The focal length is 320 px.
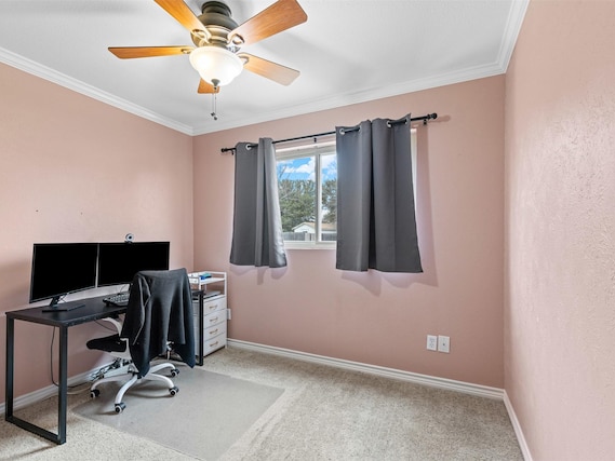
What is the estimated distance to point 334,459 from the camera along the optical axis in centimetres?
175

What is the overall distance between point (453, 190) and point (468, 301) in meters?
0.86

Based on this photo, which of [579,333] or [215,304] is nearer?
[579,333]

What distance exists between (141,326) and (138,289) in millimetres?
240

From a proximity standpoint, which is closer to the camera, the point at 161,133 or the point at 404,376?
the point at 404,376

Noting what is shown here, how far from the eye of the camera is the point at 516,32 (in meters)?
1.96

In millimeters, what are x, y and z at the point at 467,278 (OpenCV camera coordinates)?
(1207, 360, 2491)

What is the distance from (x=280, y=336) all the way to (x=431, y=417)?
153cm

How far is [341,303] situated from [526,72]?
2.10 meters

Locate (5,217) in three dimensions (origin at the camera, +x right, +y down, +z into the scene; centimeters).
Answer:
(-209, -9, 213)

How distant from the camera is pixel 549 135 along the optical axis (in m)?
1.39

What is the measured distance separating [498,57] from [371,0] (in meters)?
1.13

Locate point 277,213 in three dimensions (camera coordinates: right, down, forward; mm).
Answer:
(-302, -170, 3134)

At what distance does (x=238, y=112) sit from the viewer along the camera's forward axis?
326cm

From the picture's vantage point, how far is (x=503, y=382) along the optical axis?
7.87 ft

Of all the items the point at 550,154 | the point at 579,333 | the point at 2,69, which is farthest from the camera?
the point at 2,69

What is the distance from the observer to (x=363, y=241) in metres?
2.68

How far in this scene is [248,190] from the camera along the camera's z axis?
3.28m

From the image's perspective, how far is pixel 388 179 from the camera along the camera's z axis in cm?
264

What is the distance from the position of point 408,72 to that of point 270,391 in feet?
8.81

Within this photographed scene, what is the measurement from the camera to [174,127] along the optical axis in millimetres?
3506

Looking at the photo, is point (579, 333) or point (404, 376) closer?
point (579, 333)

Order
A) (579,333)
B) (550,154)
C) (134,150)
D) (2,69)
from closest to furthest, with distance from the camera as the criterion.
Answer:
1. (579,333)
2. (550,154)
3. (2,69)
4. (134,150)
